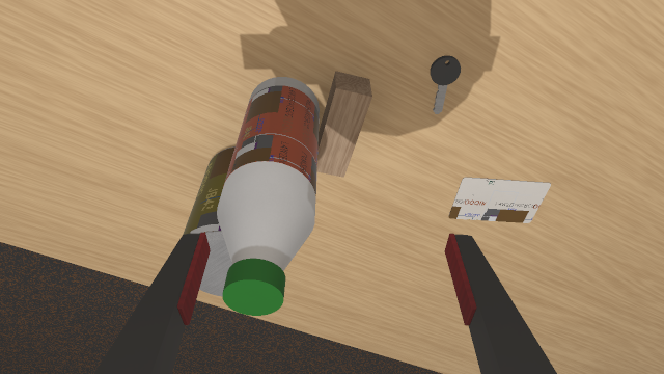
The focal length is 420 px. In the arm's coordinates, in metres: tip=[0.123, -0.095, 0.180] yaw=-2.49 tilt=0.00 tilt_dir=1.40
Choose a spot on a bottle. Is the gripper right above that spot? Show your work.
Bottle: at (269, 193)
Spot straight below the gripper: (329, 29)
Gap right in the image ≈ -0.032 m
Gap up in the image ≈ -0.041 m
Image right, in the arm's axes = (cos(yaw), sin(yaw)) = (cos(-2.49), sin(-2.49)) = (-0.795, -0.606)
Image up, in the arm's axes = (-sin(yaw), cos(yaw)) = (0.606, -0.795)
Move = gap right · image right + gap up · image up = -0.032 · (-0.795, -0.606) + (-0.041) · (0.606, -0.795) = (0.001, 0.052) m
Goal = tip + move = (0.123, -0.095) + (0.001, 0.052) = (0.124, -0.043) m
Length of the move = √(0.001² + 0.052²) = 0.052 m
Lined up (within 0.02 m)? 0.052 ≥ 0.02, so no
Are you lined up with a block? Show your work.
Block: at (342, 122)
Spot straight below the gripper: (329, 29)
Gap right in the image ≈ 0.011 m
Gap up in the image ≈ -0.060 m
Image right, in the arm's axes = (cos(yaw), sin(yaw)) = (cos(-2.49), sin(-2.49)) = (-0.795, -0.606)
Image up, in the arm's axes = (-sin(yaw), cos(yaw)) = (0.606, -0.795)
Move = gap right · image right + gap up · image up = 0.011 · (-0.795, -0.606) + (-0.060) · (0.606, -0.795) = (-0.045, 0.041) m
Goal = tip + move = (0.123, -0.095) + (-0.045, 0.041) = (0.078, -0.054) m
Length of the move = √((-0.045)² + 0.041²) = 0.061 m
Lined up (within 0.02 m)? 0.061 ≥ 0.02, so no
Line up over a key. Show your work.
Key: at (443, 78)
Spot straight below the gripper: (329, 29)
Gap right in the image ≈ 0.088 m
Gap up in the image ≈ -0.036 m
Image right, in the arm's axes = (cos(yaw), sin(yaw)) = (cos(-2.49), sin(-2.49)) = (-0.795, -0.606)
Image up, in the arm's axes = (-sin(yaw), cos(yaw)) = (0.606, -0.795)
Move = gap right · image right + gap up · image up = 0.088 · (-0.795, -0.606) + (-0.036) · (0.606, -0.795) = (-0.092, -0.025) m
Goal = tip + move = (0.123, -0.095) + (-0.092, -0.025) = (0.031, -0.120) m
Length of the move = √((-0.092)² + (-0.025)²) = 0.095 m
Lined up to begin with (within 0.02 m)? 0.095 ≥ 0.02, so no
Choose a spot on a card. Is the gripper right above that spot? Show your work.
Card: at (498, 199)
Spot straight below the gripper: (329, 29)
Gap right in the image ≈ 0.166 m
Gap up in the image ≈ -0.165 m
Image right, in the arm's axes = (cos(yaw), sin(yaw)) = (cos(-2.49), sin(-2.49)) = (-0.795, -0.606)
Image up, in the arm's axes = (-sin(yaw), cos(yaw)) = (0.606, -0.795)
Move = gap right · image right + gap up · image up = 0.166 · (-0.795, -0.606) + (-0.165) · (0.606, -0.795) = (-0.232, 0.031) m
Goal = tip + move = (0.123, -0.095) + (-0.232, 0.031) = (-0.109, -0.064) m
Length of the move = √((-0.232)² + 0.031²) = 0.234 m
Lined up (within 0.02 m)? 0.234 ≥ 0.02, so no
